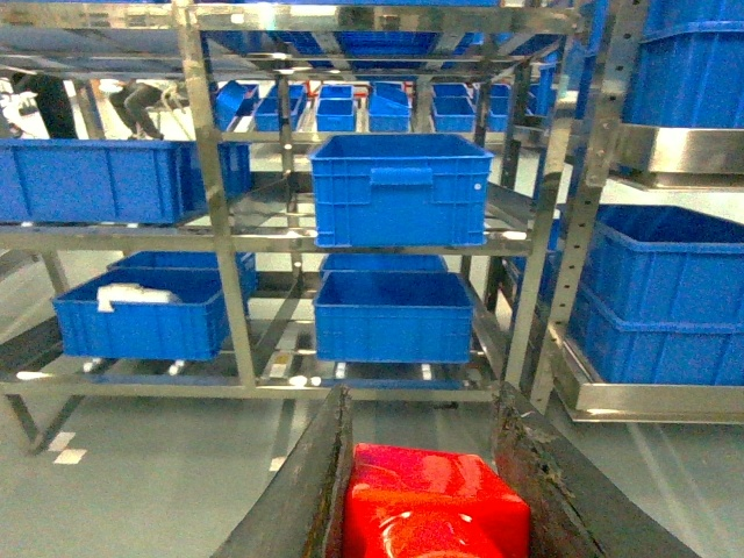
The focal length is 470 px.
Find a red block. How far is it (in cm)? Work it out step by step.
Location: (433, 506)
Opposite edges: (345, 501), (523, 501)
Apparent span = 523 - 345 = 178 px
Real span ≈ 2.7 cm
Depth = focal length × real span / apparent span = 470 × 2.7 / 178 = 7.1 cm
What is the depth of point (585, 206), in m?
0.953
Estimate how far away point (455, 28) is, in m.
0.781
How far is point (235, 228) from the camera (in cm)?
97.8
